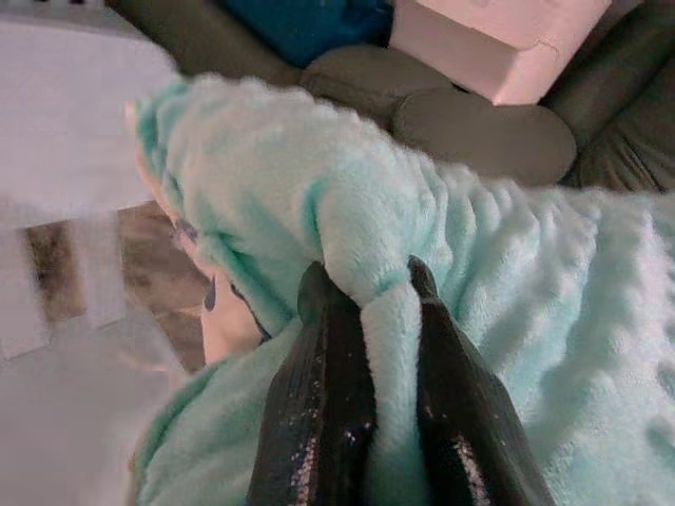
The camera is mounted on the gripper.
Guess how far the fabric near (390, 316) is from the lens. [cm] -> 6.6cm
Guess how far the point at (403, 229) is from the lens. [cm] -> 8.7cm
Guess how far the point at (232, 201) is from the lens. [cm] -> 10.3cm
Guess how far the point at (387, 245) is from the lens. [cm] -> 7.6cm
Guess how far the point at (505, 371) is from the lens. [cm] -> 9.6cm
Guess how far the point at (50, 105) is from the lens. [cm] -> 37.0cm
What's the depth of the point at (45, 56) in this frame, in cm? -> 35.0cm
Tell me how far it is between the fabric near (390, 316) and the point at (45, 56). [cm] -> 42.1cm
